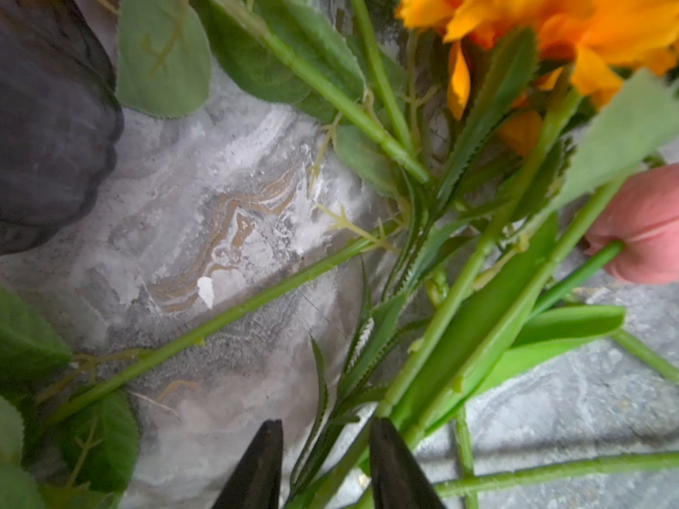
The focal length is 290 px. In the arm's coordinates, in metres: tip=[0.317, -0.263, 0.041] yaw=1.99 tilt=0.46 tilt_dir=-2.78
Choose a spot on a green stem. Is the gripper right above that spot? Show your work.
Green stem: at (639, 347)
Spot straight below the gripper: (324, 392)
Offset right in the picture ≈ 0.134 m
Offset up in the picture ≈ 0.017 m
Picture right, in the arm's axes = (cos(yaw), sin(yaw)) = (cos(1.99), sin(1.99)) = (-0.407, 0.913)
Picture up, in the arm's axes = (-sin(yaw), cos(yaw)) = (-0.913, -0.407)
Move = offset right · picture right + offset up · picture up = 0.134 · (-0.407, 0.913) + 0.017 · (-0.913, -0.407) = (-0.070, 0.115) m
New position = tip + move = (0.317, -0.263) + (-0.070, 0.115) = (0.247, -0.148) m
Distance to move = √((-0.070)² + 0.115²) = 0.135 m
Lined up (within 0.02 m)? 0.135 ≥ 0.02, so no
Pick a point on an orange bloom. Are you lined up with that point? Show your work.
Orange bloom: at (633, 35)
Spot straight below the gripper: (324, 392)
Offset right in the picture ≈ 0.062 m
Offset up in the picture ≈ 0.094 m
Picture right, in the arm's axes = (cos(yaw), sin(yaw)) = (cos(1.99), sin(1.99)) = (-0.407, 0.913)
Picture up, in the arm's axes = (-sin(yaw), cos(yaw)) = (-0.913, -0.407)
Move = offset right · picture right + offset up · picture up = 0.062 · (-0.407, 0.913) + 0.094 · (-0.913, -0.407) = (-0.111, 0.018) m
New position = tip + move = (0.317, -0.263) + (-0.111, 0.018) = (0.206, -0.245) m
Distance to move = √((-0.111)² + 0.018²) = 0.112 m
Lined up (within 0.02 m)? 0.112 ≥ 0.02, so no
